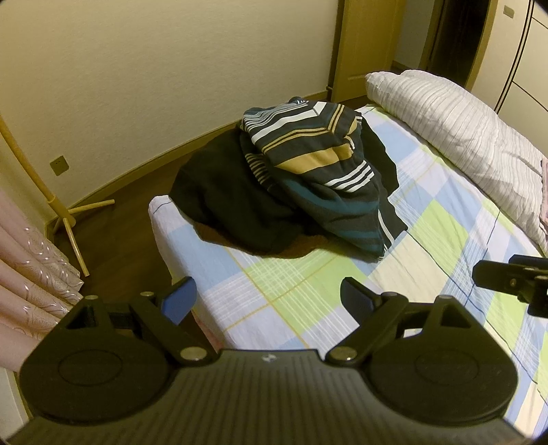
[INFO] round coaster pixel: round coaster not visible
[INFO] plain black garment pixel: (233,198)
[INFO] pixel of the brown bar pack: can't see any brown bar pack
